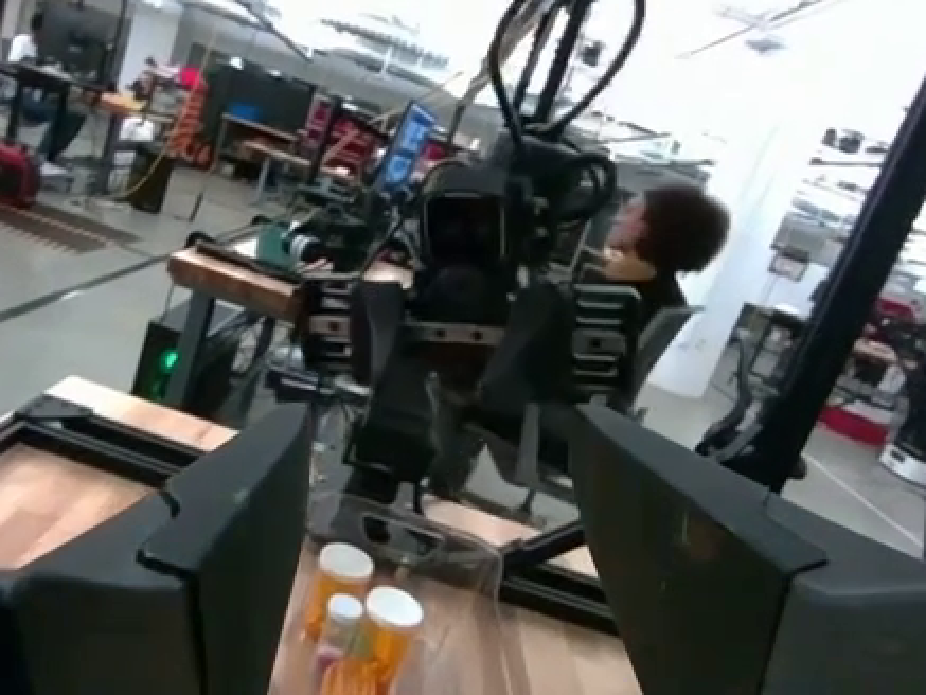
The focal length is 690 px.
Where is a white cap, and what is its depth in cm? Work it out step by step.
Position in the image: (393, 607)
Opposite edges: (368, 601), (423, 616)
Apparent size = sqrt((423 - 368)^2 + (616 - 601)^2) = 57 px
Physical size: about 4.5 cm
Distance = focal length * physical size / apparent size = 690 * 4.5 / 57 = 54.5 cm
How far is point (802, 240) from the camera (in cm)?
518.1
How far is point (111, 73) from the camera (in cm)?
512.9
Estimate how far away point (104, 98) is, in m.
5.17
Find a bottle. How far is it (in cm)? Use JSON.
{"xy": [346, 611], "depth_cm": 52.4}
